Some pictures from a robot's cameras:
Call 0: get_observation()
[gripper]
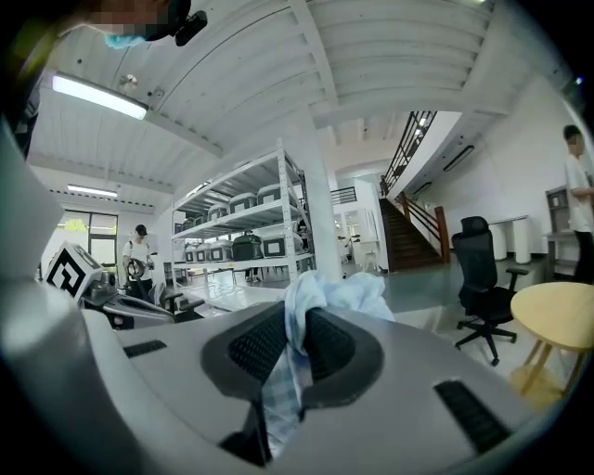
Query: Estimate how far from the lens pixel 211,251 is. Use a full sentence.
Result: From the lens, pixel 211,251 is about 5.0 ft away.
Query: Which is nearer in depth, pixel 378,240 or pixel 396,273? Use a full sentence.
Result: Of pixel 378,240 and pixel 396,273, the camera is closer to pixel 396,273.
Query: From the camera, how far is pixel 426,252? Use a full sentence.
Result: Measured from the camera, pixel 426,252 is 9.0 ft away.
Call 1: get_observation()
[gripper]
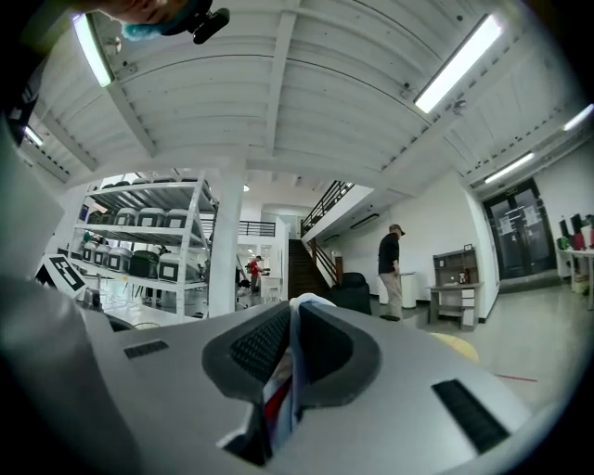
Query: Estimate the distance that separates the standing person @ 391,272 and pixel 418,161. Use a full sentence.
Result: Going straight from the standing person @ 391,272 to pixel 418,161 covers 6.6 ft.
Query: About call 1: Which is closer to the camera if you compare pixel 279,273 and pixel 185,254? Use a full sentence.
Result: From the camera's viewpoint, the closer of pixel 279,273 and pixel 185,254 is pixel 185,254.
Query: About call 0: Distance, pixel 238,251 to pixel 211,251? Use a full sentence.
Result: A string stretched from pixel 238,251 to pixel 211,251 would measure 1.5 ft.
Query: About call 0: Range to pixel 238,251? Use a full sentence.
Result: Pixel 238,251 sits 4.4 ft from the camera.
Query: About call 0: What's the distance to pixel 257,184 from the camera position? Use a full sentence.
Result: Relative to the camera, pixel 257,184 sits at a depth of 5.1 ft.
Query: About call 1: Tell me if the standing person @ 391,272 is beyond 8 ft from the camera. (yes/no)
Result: no
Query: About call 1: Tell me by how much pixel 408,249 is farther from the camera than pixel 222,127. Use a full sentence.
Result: Compared with pixel 222,127, pixel 408,249 is farther from the lens by 4.5 ft.
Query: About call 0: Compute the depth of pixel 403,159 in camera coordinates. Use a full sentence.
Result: The distance between the lens and pixel 403,159 is 13.4 ft.
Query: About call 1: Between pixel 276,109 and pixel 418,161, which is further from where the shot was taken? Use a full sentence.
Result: Given pixel 418,161 and pixel 276,109, the farther one from the lens is pixel 418,161.
